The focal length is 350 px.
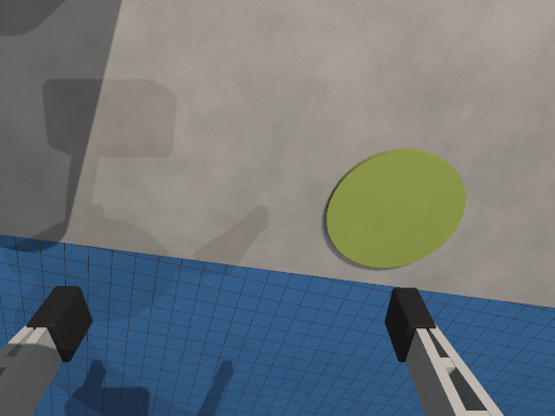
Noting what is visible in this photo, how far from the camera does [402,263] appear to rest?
0.259 m

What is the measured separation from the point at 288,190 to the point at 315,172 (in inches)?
0.84

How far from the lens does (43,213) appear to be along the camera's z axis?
23.6 centimetres

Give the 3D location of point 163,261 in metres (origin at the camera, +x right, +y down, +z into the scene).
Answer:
(-0.086, 0.040, 0.260)

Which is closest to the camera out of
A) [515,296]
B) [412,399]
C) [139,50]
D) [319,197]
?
[139,50]

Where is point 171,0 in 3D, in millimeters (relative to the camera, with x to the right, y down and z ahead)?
(-53, -104, 173)

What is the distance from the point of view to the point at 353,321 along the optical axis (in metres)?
0.297

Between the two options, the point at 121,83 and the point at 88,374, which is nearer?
the point at 121,83

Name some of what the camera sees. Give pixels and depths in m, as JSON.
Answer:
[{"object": "coaster", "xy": [395, 208], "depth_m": 0.233}]

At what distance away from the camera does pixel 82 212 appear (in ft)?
0.775

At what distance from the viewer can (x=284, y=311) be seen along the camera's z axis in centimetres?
29.0

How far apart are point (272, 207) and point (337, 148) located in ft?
0.192

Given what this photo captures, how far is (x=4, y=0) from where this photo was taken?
0.172 metres

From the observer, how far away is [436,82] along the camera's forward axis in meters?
0.195

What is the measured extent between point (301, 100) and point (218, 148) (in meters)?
0.058

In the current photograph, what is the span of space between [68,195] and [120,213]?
1.34 inches

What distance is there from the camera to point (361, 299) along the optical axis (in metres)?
0.284

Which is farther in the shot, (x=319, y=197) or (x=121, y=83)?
(x=319, y=197)
